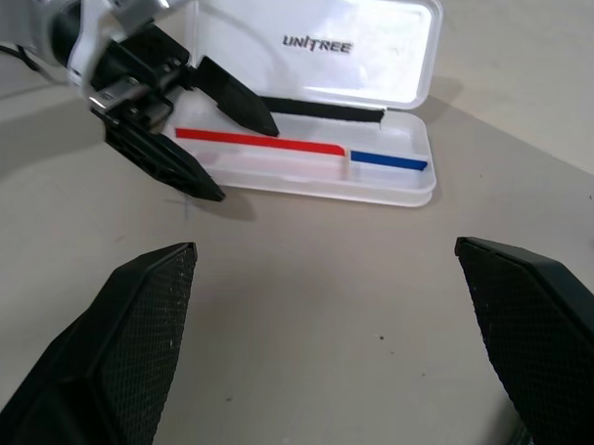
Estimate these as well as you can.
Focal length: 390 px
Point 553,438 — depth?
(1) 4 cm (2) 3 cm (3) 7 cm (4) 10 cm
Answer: 3
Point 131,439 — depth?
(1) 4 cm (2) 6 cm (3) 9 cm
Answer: 2
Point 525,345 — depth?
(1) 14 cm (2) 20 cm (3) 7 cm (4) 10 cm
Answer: 3
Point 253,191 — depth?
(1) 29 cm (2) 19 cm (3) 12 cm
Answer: 1
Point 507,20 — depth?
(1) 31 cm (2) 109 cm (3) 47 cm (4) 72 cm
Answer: 3
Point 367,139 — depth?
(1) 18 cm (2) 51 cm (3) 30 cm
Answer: 3
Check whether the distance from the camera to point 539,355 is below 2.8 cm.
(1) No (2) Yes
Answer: 1
